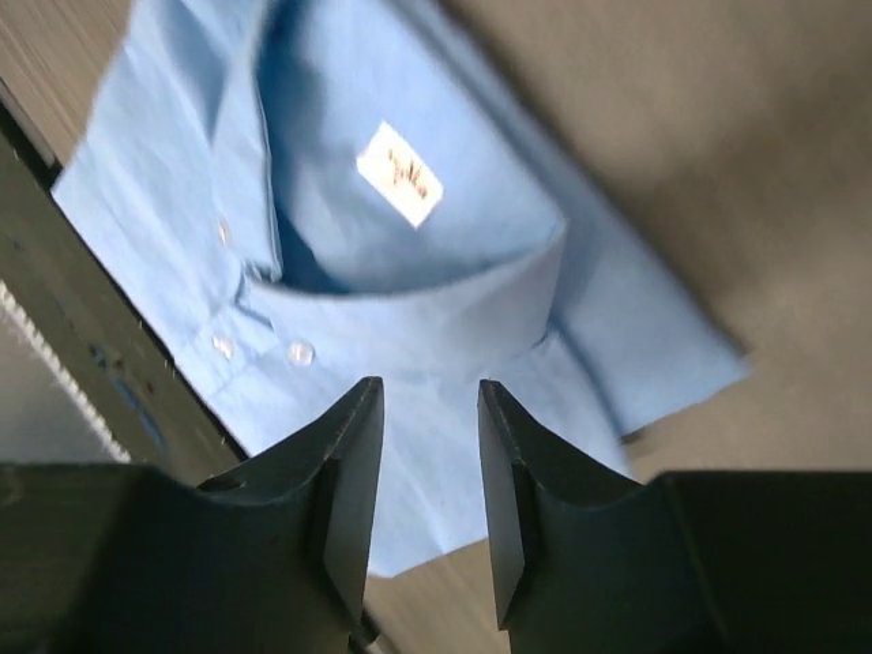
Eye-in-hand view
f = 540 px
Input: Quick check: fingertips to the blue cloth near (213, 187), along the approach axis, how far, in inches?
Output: 4 inches
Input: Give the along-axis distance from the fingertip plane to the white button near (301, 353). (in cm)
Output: 6 centimetres
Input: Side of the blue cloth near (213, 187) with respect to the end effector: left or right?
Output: left
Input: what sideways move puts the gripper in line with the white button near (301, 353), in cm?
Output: 6 centimetres to the left
